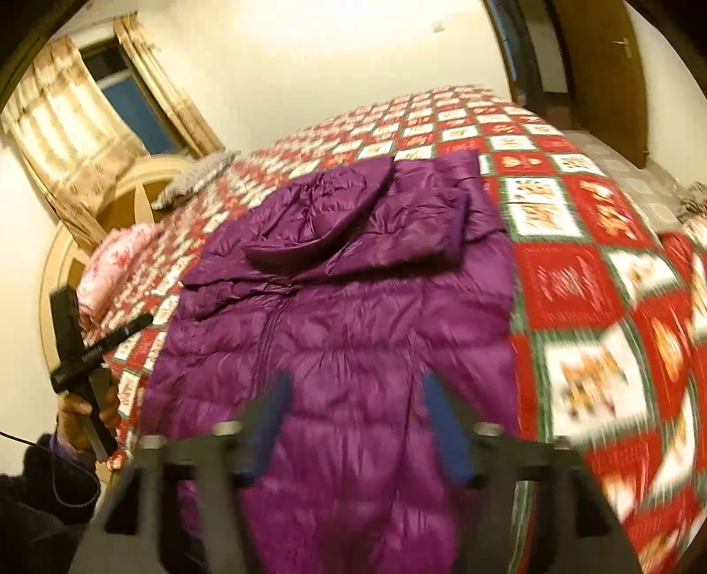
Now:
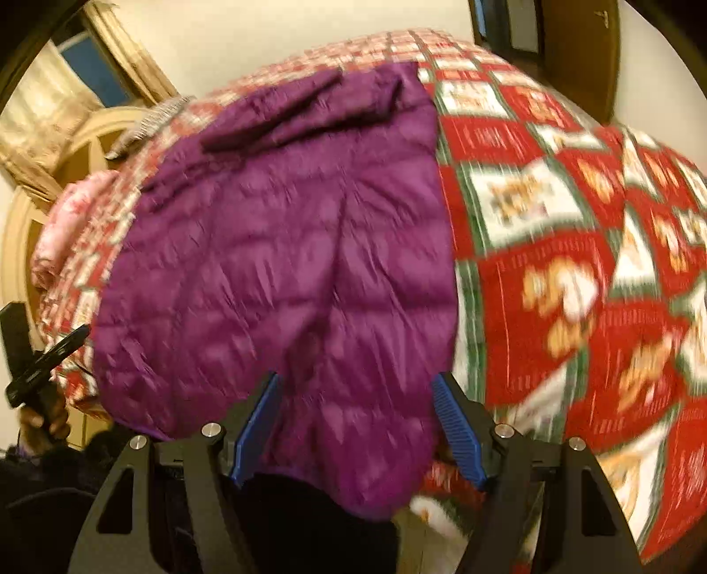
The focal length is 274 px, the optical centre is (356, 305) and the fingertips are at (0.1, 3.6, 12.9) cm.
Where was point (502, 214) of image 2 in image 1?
[571, 406]
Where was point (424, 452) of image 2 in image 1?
out of view
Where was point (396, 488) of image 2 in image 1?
out of view
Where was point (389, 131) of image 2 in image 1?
[460, 279]
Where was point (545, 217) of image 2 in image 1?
[613, 417]
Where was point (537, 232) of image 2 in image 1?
[600, 437]
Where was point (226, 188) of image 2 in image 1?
[275, 324]
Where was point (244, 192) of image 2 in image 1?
[296, 341]
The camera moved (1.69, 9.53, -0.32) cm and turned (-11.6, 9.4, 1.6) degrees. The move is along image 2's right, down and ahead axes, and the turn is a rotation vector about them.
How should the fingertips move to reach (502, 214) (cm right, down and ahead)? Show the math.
Match in image 1: (571, 406)
Lens distortion: too large to triangulate
Depth ≈ 15.6 cm
Right of the camera ≈ 9.7 cm
Down from the camera ≈ -6.1 cm
Offset = (right, down, depth) - fingertips = (9.7, -6.1, 15.6) - (0.1, 3.6, 12.9) = (9.6, -9.7, 2.7) cm
Between the fingers? no
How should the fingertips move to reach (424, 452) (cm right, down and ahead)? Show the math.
Match in image 1: out of view, so can't triangulate
Depth ≈ 13.0 cm
Right of the camera ≈ 3.7 cm
Down from the camera ≈ 8.0 cm
Offset = (right, down, depth) - fingertips = (3.7, 8.0, 13.0) - (0.1, 3.6, 12.9) = (3.6, 4.4, 0.1) cm
Between the fingers? no
